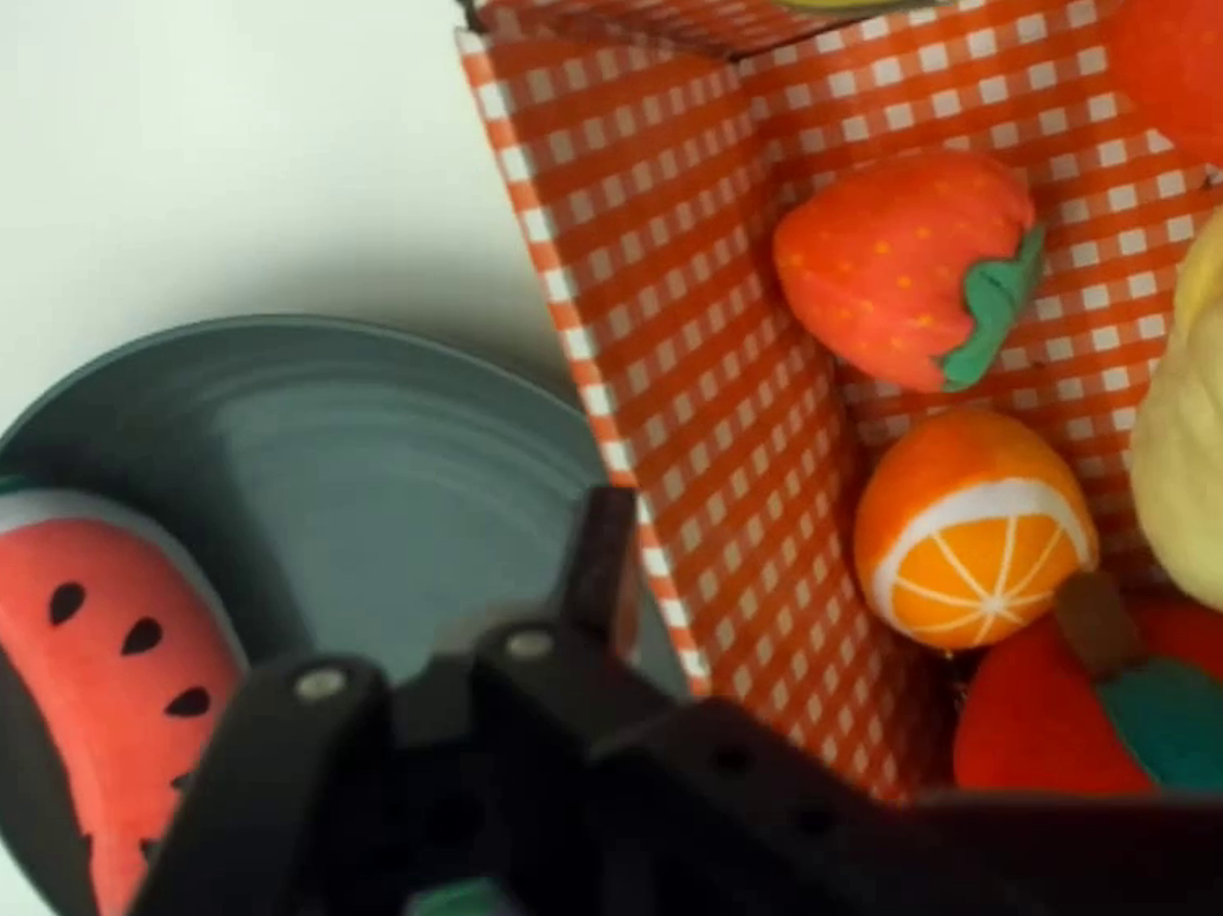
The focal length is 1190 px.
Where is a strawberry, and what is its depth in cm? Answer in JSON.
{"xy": [910, 250], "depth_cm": 23.3}
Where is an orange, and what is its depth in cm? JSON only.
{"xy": [975, 530], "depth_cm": 25.1}
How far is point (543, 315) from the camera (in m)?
0.316
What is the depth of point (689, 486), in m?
0.223
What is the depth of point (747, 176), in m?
0.266
